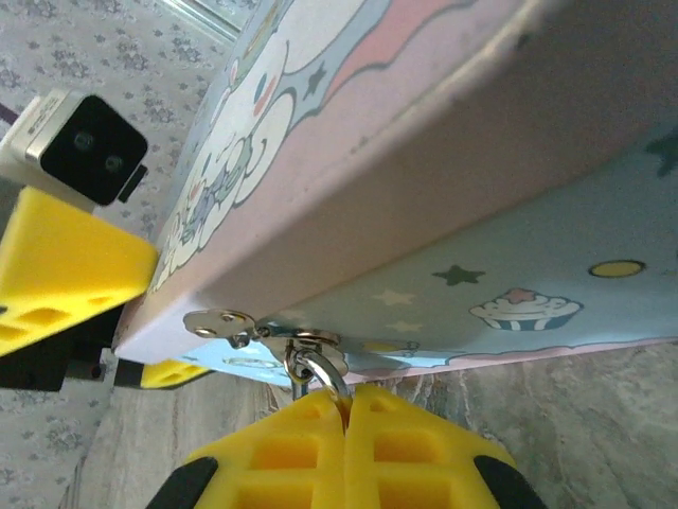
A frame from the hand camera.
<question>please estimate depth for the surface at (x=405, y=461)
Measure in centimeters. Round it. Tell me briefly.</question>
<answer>7 centimetres.</answer>
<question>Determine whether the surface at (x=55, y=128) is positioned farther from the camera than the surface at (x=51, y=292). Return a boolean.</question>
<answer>True</answer>
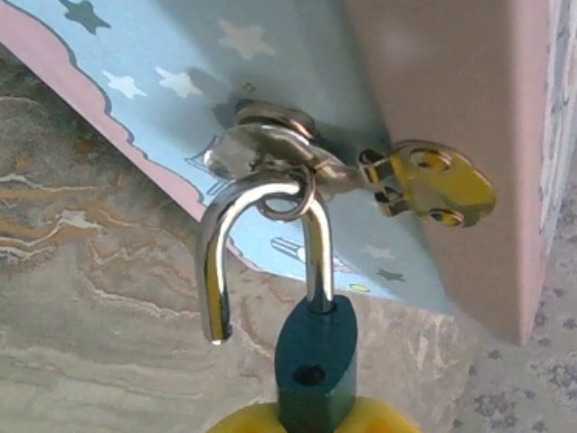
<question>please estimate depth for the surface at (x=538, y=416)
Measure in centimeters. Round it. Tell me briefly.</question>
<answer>62 centimetres.</answer>
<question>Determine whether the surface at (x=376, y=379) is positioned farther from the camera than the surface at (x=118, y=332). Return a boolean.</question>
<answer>True</answer>
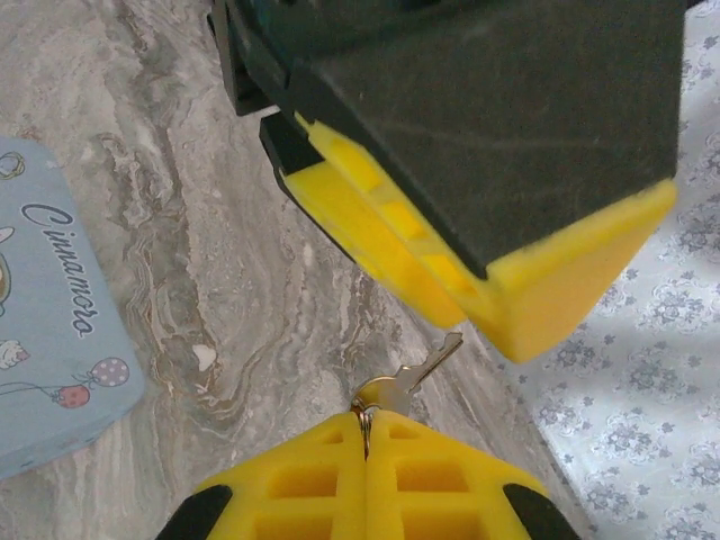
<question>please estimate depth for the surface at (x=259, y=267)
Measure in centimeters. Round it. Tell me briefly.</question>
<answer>43 centimetres.</answer>
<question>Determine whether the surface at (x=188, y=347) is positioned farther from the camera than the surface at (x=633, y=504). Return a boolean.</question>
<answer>False</answer>
